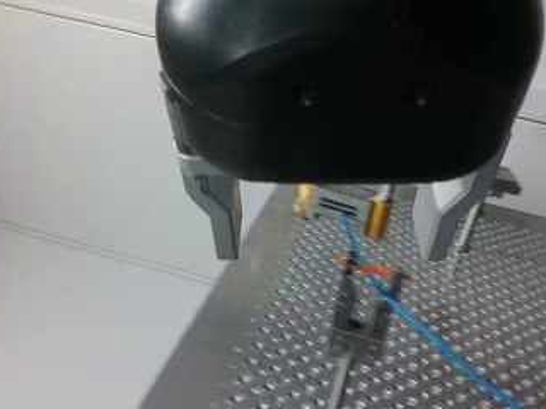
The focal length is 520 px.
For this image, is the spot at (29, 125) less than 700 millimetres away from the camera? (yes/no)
no
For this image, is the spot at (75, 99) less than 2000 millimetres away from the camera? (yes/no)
yes
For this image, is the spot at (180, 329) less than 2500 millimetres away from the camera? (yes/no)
yes
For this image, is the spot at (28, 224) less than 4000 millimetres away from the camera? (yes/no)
yes
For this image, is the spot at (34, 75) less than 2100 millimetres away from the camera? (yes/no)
yes
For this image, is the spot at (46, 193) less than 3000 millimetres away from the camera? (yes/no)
yes
